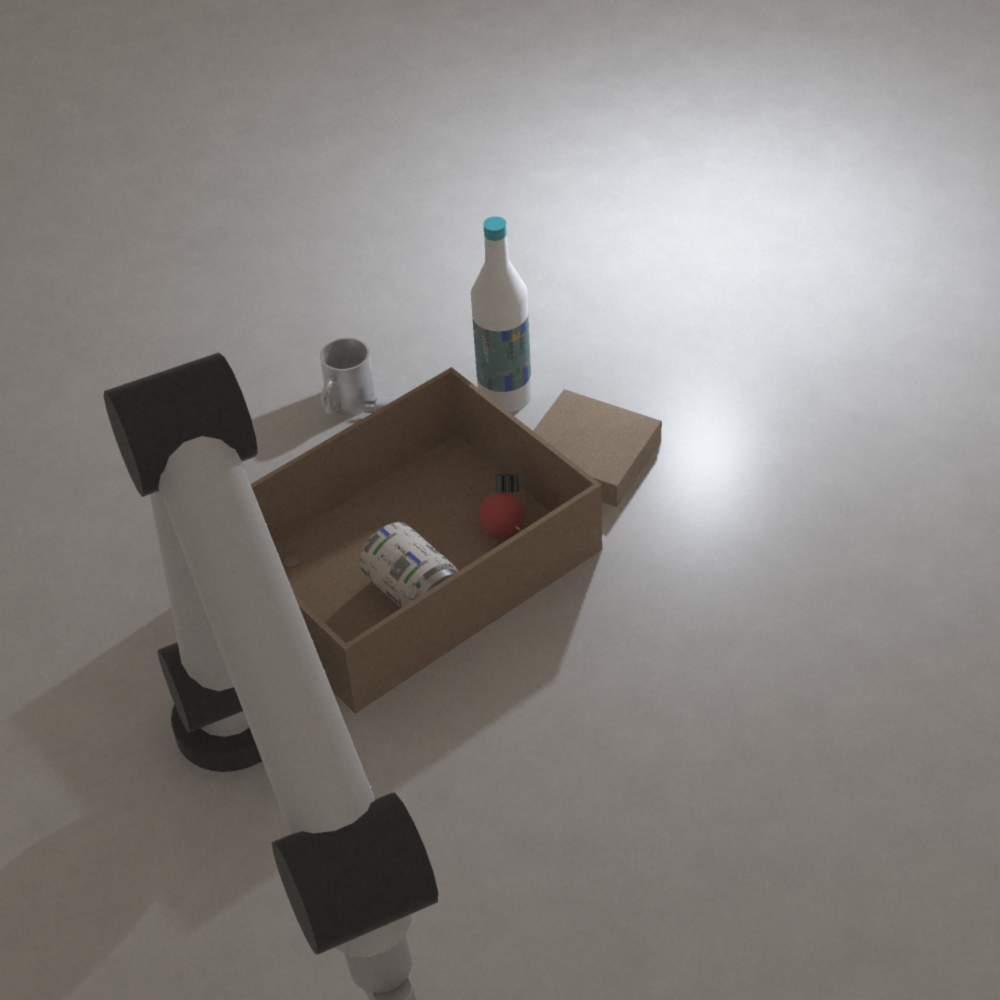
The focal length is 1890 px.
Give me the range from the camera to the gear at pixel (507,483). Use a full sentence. The picture puts the gear at pixel (507,483) at a depth of 2.44 m.
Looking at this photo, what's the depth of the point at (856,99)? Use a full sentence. The camera is separated from the point at (856,99) by 3.13 m.
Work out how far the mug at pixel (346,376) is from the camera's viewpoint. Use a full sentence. From where the picture was taken, the mug at pixel (346,376) is about 2.60 m away.
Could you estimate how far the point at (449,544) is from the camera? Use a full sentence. From the lens, the point at (449,544) is about 2.46 m away.
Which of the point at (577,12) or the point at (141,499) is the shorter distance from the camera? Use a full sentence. The nearer to the camera, of the point at (577,12) and the point at (141,499), is the point at (141,499).
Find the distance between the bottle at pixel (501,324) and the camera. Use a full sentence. In this image, the depth of the bottle at pixel (501,324) is roughly 2.52 m.
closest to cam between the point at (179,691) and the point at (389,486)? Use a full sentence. Of the two, the point at (179,691) and the point at (389,486), the one nearest the camera is the point at (179,691).
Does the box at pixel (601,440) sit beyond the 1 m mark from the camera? yes
